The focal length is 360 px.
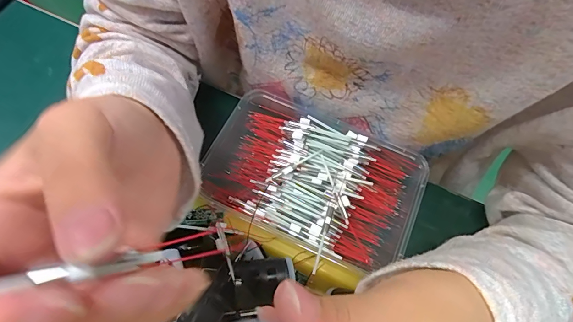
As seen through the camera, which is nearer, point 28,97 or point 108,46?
point 108,46

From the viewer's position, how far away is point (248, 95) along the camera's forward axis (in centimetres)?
30.6

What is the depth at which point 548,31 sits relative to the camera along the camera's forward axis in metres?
0.188

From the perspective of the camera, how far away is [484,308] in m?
0.143

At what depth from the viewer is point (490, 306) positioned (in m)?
0.145

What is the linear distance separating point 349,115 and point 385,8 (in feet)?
0.322

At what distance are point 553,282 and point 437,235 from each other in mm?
153

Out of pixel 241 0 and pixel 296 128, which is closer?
pixel 241 0

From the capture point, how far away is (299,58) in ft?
0.877

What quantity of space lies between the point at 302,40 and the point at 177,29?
0.099 meters

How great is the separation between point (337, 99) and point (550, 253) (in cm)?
17.0

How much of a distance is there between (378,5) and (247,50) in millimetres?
102

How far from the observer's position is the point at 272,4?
24.1 cm

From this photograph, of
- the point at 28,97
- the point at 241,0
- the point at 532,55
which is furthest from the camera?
the point at 28,97

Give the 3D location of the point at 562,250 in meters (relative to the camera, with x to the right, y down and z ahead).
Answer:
(0.159, 0.052, 0.205)

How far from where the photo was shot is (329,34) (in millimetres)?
230

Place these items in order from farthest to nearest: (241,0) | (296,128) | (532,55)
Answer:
(296,128)
(241,0)
(532,55)

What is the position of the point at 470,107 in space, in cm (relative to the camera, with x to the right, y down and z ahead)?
(12.2, -3.6, 23.7)

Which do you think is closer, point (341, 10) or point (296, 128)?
point (341, 10)

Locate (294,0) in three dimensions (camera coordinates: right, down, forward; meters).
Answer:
(0.005, -0.104, 0.230)

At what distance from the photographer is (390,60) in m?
0.231

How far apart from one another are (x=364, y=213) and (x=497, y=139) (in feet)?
0.376

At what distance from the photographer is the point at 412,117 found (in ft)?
0.881
